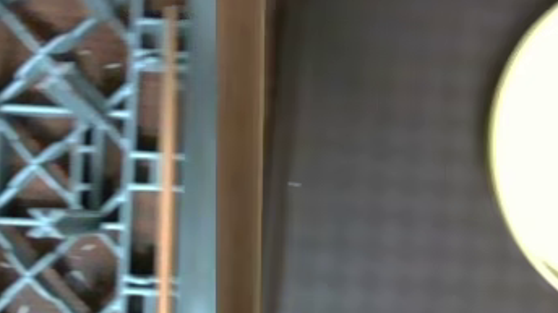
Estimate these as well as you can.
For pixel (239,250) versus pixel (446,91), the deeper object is pixel (446,91).
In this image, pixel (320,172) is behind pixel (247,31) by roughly 7.7 in.
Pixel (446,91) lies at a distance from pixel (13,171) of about 9.1 in.
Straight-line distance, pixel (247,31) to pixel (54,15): 8.4 in.
